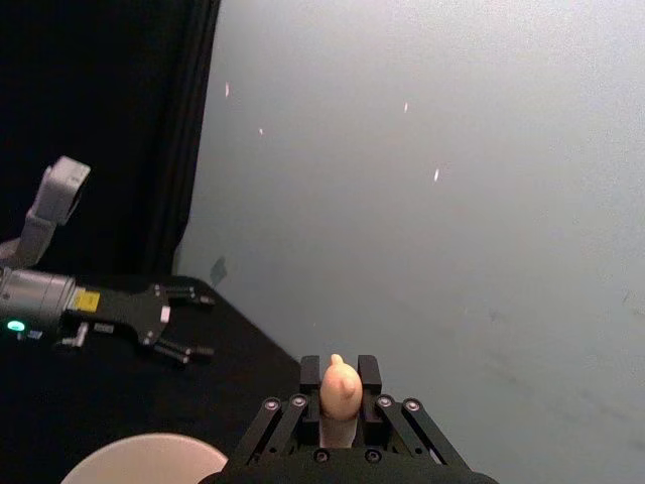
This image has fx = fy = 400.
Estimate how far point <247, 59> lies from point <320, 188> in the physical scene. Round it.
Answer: Just about 40cm.
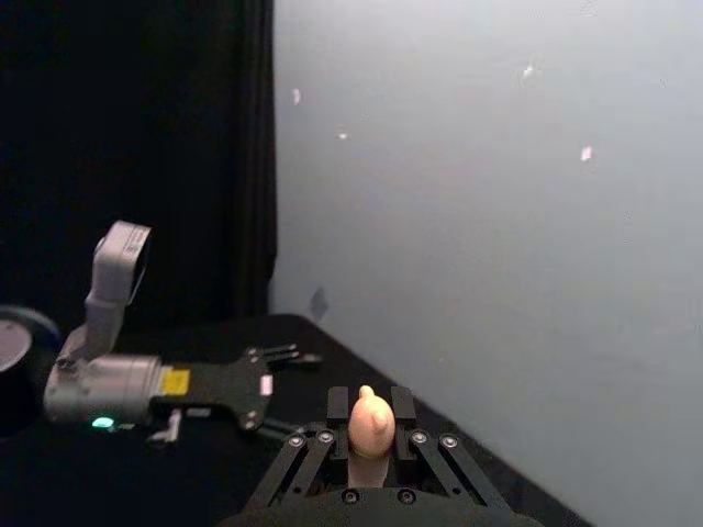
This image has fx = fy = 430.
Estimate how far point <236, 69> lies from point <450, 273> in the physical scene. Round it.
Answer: Just about 69cm.
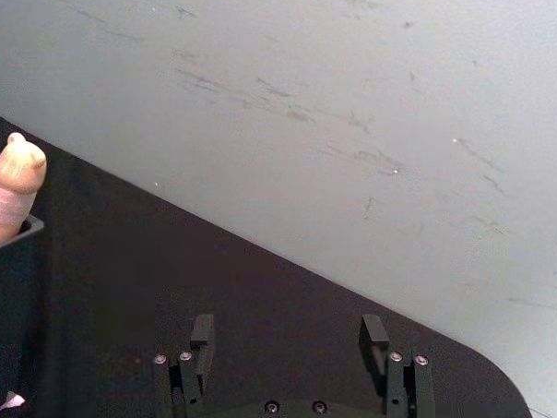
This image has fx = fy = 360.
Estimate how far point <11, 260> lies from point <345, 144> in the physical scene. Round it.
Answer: Just about 32cm.
